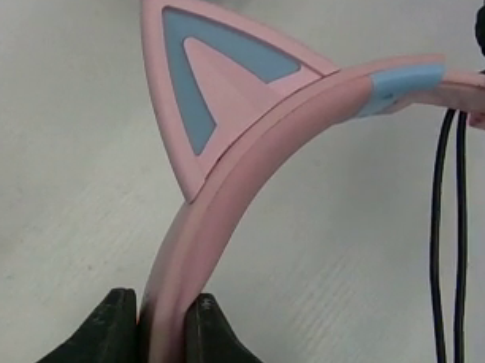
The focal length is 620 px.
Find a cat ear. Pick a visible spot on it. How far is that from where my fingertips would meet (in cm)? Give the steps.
Where the fingertips would meet: pixel (160, 306), depth ~ 14.9 cm
Cat ear: pixel (221, 67), depth ~ 14.6 cm
Ahead = object depth - fingertip depth = 14.6 - 14.9 = -0.3 cm
Right of the fingertips ~ 1.4 cm
Down from the fingertips ~ -5.7 cm
Straight-line distance = sqrt(ahead**2 + right**2 + down**2) = sqrt((-0.3)**2 + 1.4**2 + (-5.7)**2) = 5.9 cm
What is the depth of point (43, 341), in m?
0.329
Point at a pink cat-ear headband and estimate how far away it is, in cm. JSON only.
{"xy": [241, 95], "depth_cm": 14.6}
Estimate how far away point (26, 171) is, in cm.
35.0
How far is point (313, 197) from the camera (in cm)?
38.7
